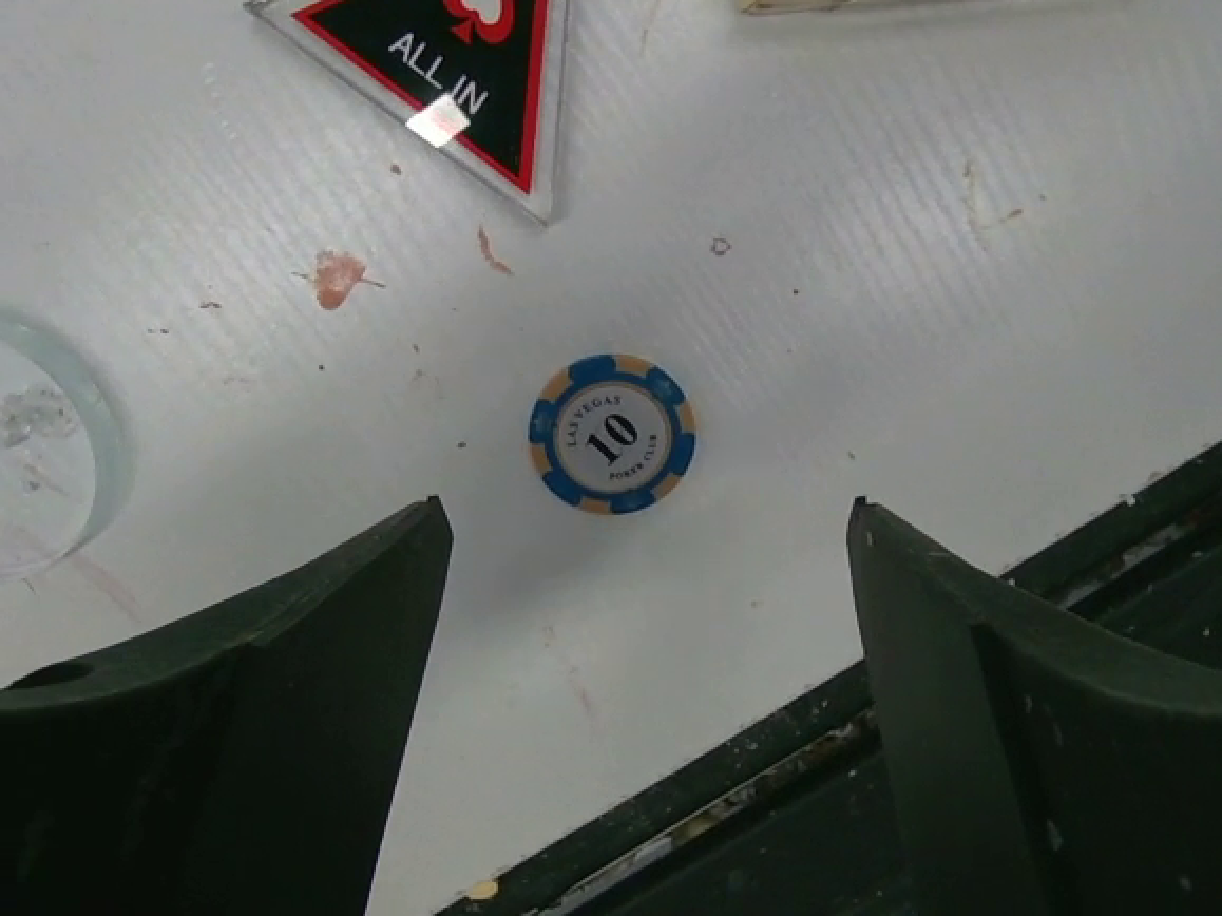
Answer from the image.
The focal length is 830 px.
the blue-rimmed chip at pixel (x=613, y=421), width
(Unit: centimeters) Roughly is fine.

Just about 4 centimetres.

Along the viewing direction, how far away is the triangular red-black marker at pixel (x=452, y=24)? (Unit: centimeters) Roughly is fine.

It's roughly 16 centimetres from the lens.

what's the real distance the blue-rimmed chip at pixel (x=613, y=421) to the triangular red-black marker at pixel (x=452, y=24)
(Unit: centimeters) Roughly is fine.

Looks like 9 centimetres.

